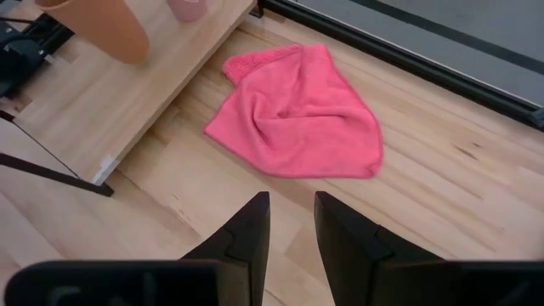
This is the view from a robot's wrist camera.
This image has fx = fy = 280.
How far are the fingers' ends from the pink cloth at [293, 121]? Reply in plain English.
Straight-line range from the fingertips to the pink cloth at [293, 121]: 301mm.

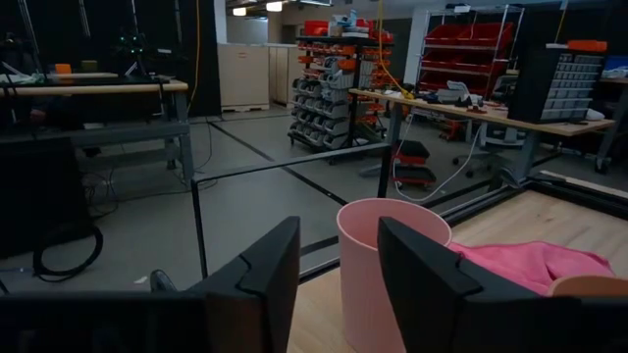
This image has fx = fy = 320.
How far are the fingers' ends from the pink cup at [371, 329]? Reply in plain English.
Straight-line range from the fingertips to the pink cup at [371, 329]: 158mm.

